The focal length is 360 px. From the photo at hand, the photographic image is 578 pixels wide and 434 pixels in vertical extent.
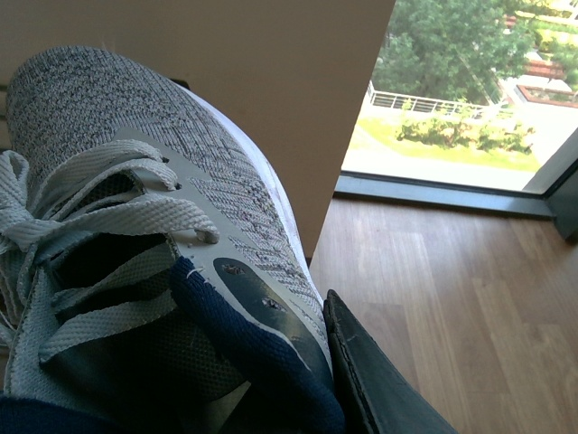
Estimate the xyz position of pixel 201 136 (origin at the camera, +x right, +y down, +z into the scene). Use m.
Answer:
(-0.032, -0.031, 0.132)

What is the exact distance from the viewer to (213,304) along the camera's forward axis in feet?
0.21

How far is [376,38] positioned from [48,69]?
15.32 inches

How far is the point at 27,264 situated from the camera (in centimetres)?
9.0

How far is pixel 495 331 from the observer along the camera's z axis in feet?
2.83

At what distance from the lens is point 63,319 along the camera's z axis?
9.3 centimetres

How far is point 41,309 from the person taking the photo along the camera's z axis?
3.48 inches

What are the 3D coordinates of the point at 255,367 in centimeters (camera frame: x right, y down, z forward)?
(-0.6, 2.5, 6.2)

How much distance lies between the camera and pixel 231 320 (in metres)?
0.06

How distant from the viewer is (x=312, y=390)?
6.1cm

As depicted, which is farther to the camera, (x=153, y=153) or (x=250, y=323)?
(x=153, y=153)

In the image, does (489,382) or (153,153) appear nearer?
(153,153)

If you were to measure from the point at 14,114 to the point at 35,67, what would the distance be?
0.02 meters

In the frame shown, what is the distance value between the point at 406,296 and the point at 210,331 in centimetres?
91.3

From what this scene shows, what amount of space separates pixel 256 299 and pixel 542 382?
3.171ft

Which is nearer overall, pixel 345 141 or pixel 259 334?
pixel 259 334

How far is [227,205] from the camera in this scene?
10.5cm
